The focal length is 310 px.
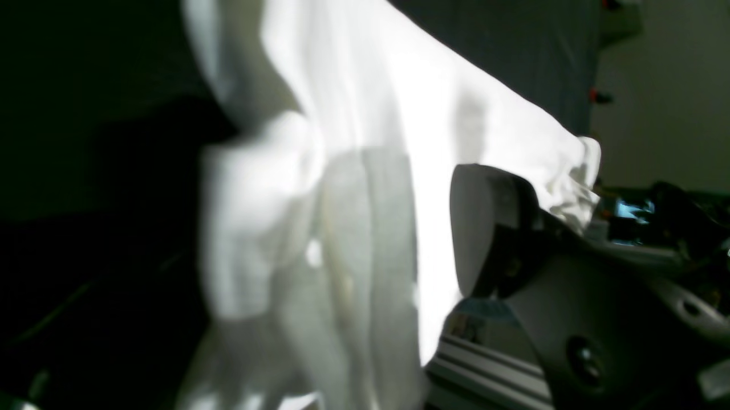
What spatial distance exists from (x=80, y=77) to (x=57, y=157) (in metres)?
0.020

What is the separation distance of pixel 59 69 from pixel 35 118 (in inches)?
0.49

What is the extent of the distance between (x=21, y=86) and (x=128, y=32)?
1.07 inches

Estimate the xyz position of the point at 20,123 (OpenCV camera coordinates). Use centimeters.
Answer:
(-7.6, -1.8, 6.5)

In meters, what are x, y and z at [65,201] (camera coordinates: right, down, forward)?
(-0.072, -0.002, 0.072)

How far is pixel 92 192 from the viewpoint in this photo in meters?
0.076

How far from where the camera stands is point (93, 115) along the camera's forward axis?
0.246 ft

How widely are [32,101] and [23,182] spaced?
0.71 inches

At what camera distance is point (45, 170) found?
0.226 feet

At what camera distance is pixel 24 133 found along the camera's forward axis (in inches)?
2.59

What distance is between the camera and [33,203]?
2.66 inches

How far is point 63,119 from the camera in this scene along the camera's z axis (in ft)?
0.232

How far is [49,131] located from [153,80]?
0.027m

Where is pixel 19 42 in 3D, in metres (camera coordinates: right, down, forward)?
(-0.076, -0.036, 0.065)

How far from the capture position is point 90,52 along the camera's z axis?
7.4 cm

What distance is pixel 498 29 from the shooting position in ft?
0.864

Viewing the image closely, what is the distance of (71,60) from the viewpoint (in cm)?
7.1
